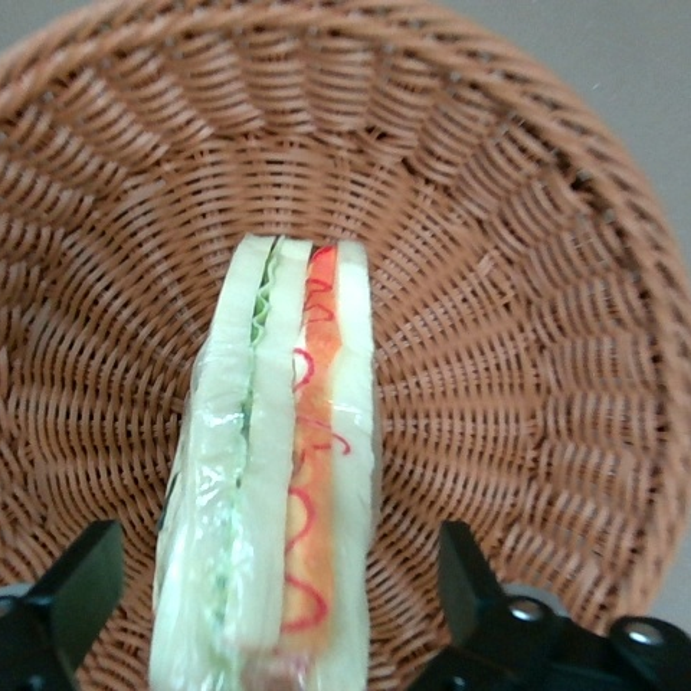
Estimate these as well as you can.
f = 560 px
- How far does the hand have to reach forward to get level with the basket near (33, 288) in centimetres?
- 6.8 cm
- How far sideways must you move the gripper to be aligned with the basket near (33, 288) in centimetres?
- left by 10.3 cm
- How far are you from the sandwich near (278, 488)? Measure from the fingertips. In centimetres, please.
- 2.7 cm
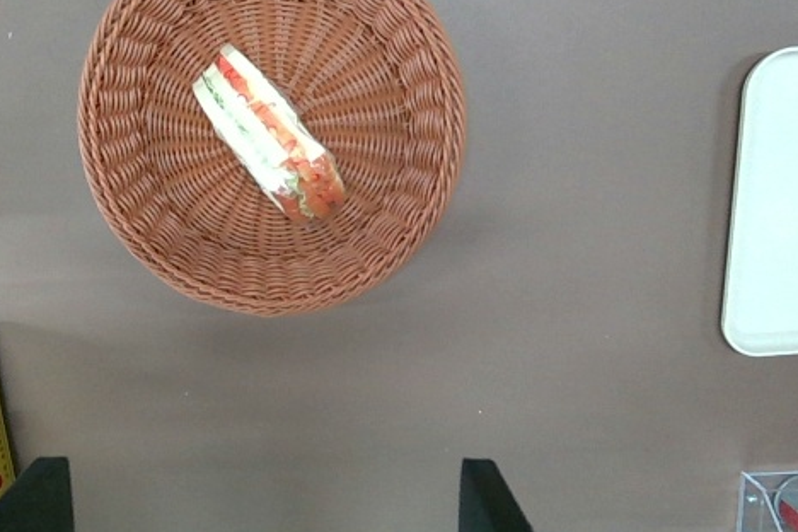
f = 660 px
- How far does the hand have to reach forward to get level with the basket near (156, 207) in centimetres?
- 39.9 cm
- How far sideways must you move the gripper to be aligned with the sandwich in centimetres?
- left by 2.2 cm
